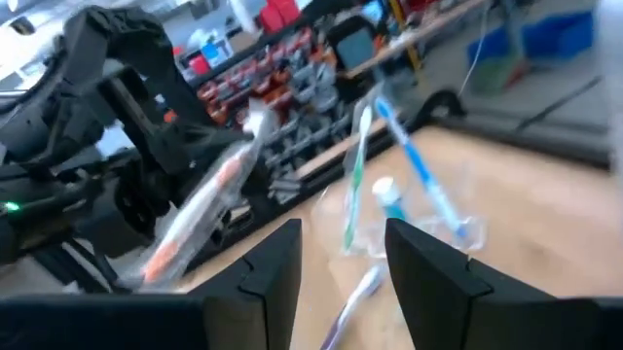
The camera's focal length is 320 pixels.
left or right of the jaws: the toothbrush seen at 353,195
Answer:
Right, judging by the image.
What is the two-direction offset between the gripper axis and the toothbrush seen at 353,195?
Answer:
You'd move 4.2 cm to the right and 10.9 cm down.
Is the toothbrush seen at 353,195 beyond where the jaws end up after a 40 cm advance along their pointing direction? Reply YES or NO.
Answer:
NO
